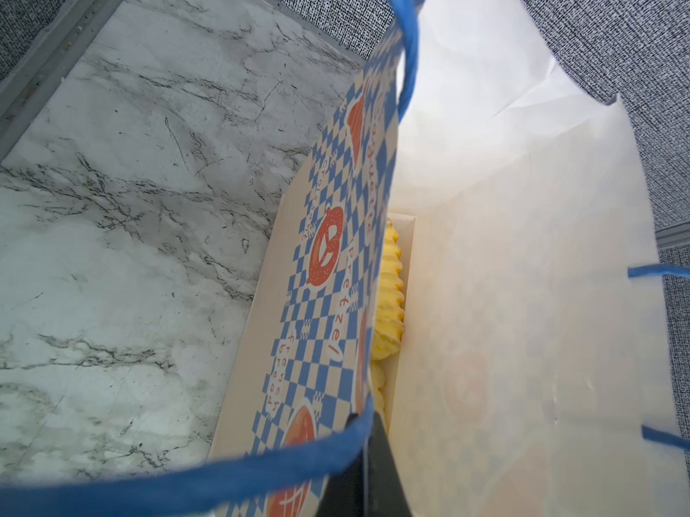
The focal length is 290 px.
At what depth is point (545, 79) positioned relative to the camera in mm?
142

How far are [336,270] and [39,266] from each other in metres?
0.288

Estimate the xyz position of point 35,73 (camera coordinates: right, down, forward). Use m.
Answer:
(-0.305, -0.171, 0.300)

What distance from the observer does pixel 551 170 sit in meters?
0.161

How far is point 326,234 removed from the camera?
13.6cm

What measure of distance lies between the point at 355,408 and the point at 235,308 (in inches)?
9.97

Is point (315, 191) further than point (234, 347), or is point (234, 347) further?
point (234, 347)

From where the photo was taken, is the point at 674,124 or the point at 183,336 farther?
the point at 674,124

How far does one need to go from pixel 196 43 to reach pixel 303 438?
431 millimetres

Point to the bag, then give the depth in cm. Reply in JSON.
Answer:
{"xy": [322, 291], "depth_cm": 12.2}

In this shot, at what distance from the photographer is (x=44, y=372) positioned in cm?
23.7

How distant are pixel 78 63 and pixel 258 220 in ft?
0.727

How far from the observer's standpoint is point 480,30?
121 mm

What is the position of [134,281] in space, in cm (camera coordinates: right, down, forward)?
(-19.5, 2.0, 27.5)

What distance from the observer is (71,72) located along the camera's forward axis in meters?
0.297

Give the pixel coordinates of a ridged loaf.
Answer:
[390, 287]

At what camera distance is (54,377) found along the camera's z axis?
0.238 meters

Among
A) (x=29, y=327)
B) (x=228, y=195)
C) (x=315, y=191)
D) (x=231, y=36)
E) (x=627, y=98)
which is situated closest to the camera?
(x=315, y=191)

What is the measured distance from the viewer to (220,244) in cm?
31.5
